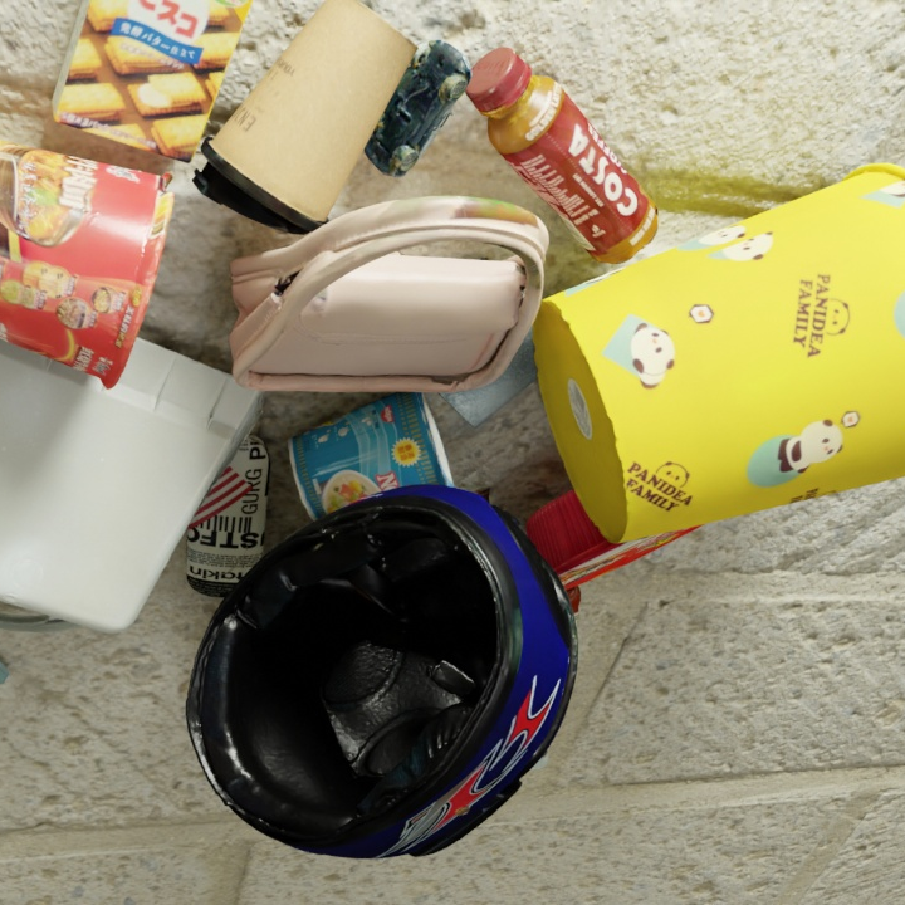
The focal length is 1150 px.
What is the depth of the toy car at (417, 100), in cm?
73.9
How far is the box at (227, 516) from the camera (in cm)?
90.7
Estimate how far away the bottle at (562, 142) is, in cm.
77.7
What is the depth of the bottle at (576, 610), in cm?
109.3
